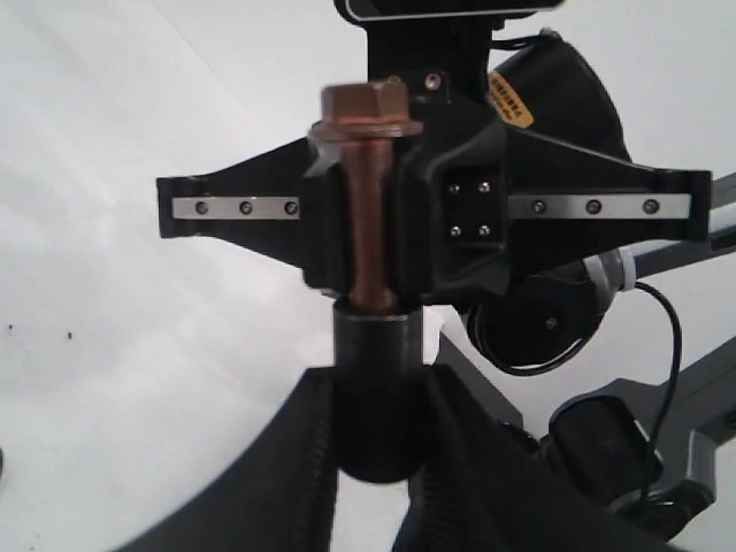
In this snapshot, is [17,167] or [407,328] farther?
[17,167]

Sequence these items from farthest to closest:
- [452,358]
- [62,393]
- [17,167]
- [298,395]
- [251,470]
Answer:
[452,358] → [17,167] → [62,393] → [298,395] → [251,470]

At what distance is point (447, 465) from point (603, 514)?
0.080 ft

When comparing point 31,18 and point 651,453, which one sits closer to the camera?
point 651,453

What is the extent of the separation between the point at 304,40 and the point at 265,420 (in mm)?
494

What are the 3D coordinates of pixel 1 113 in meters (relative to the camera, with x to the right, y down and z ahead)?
(-0.257, -0.097, 0.401)

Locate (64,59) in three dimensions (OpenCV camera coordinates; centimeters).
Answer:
(-27.1, -17.2, 51.3)

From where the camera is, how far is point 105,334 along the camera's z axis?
33.0 cm

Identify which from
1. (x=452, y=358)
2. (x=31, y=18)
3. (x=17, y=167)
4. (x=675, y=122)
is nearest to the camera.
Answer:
(x=17, y=167)

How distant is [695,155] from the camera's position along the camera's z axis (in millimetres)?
614

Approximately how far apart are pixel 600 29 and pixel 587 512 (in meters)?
0.630

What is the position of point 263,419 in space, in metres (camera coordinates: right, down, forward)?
(-0.069, 0.111, 0.375)

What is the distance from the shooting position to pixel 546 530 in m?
0.062

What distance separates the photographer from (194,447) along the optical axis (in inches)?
12.54

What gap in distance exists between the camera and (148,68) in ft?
2.056

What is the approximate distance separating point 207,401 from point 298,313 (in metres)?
0.164

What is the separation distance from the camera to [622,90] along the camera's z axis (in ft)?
2.003

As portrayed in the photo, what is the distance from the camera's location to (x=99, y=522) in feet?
0.825

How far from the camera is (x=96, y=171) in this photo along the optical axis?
1.424 ft

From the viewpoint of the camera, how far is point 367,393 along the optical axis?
4.07 inches

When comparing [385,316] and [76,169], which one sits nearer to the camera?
[385,316]

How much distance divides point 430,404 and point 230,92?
71.8 centimetres

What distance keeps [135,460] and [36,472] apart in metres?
0.048
